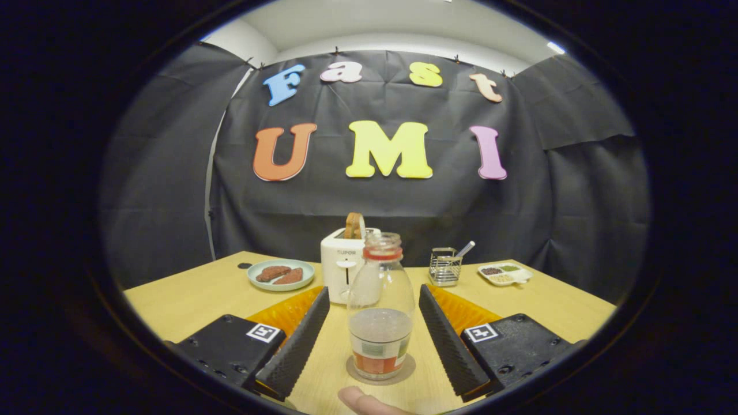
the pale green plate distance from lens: 18.9 inches
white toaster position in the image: (x=341, y=262)
